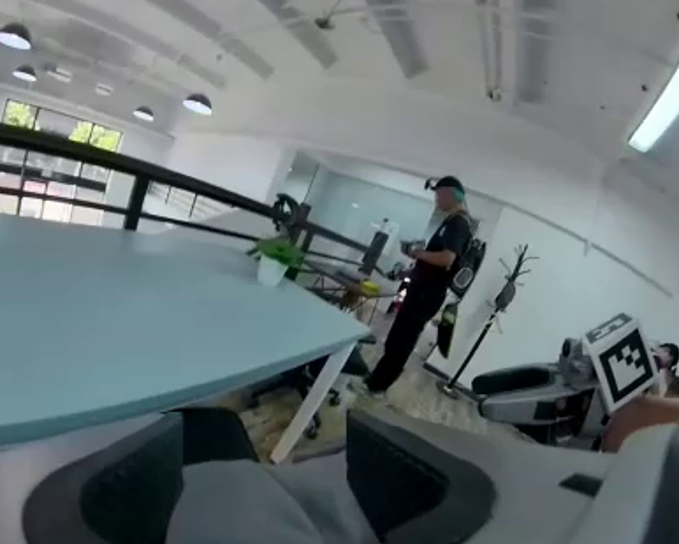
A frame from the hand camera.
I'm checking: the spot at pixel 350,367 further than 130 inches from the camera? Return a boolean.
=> false
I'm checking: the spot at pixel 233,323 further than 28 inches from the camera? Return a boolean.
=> false
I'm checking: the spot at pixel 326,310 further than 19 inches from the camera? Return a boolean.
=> true
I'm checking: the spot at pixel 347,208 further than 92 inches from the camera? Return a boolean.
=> true
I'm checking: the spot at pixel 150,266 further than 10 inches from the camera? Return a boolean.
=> true
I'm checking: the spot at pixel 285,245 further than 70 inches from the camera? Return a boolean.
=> false
